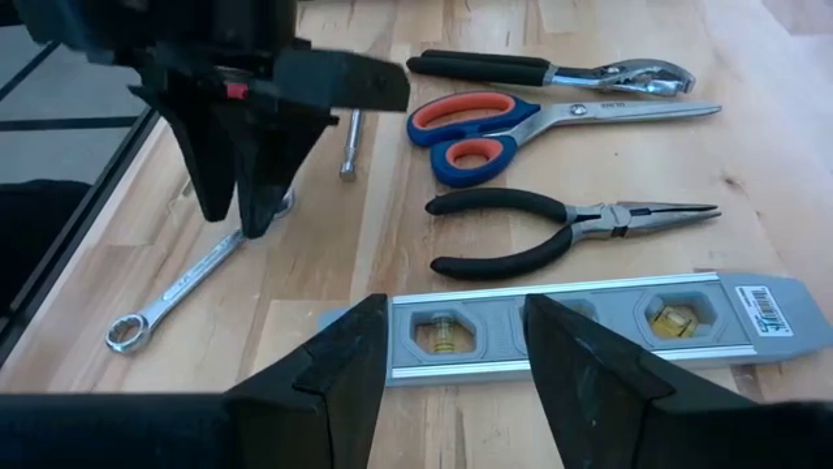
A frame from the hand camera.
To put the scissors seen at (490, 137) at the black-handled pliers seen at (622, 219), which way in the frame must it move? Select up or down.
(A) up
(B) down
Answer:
B
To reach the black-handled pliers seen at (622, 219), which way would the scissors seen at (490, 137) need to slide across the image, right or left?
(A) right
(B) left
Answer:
A
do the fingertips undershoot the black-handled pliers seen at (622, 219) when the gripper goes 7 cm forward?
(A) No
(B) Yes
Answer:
B
